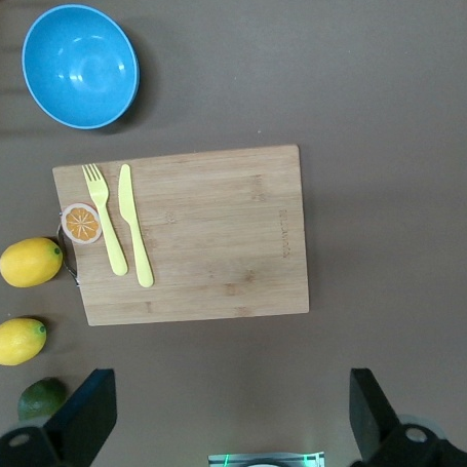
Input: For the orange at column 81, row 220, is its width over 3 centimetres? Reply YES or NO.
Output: YES
